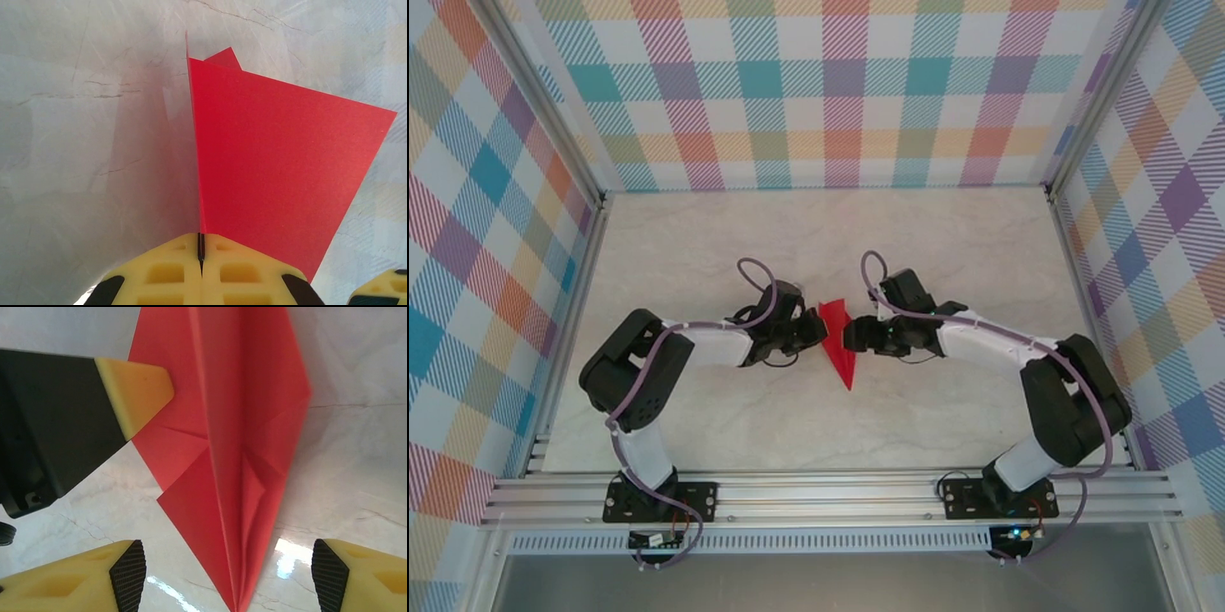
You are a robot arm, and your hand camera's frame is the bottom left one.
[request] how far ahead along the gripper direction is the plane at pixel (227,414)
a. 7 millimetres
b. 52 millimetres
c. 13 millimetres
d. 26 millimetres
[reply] b
